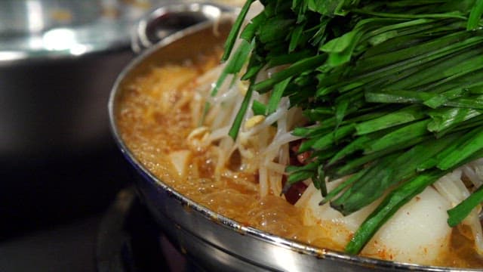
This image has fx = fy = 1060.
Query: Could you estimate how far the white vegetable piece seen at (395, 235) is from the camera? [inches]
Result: 20.0 in
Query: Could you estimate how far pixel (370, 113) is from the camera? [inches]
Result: 19.6 in
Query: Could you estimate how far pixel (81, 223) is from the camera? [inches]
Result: 25.4 in
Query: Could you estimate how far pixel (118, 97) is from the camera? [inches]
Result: 25.3 in
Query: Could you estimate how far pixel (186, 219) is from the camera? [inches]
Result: 20.8 in
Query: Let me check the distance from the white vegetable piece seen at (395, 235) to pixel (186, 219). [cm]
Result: 10.3 cm
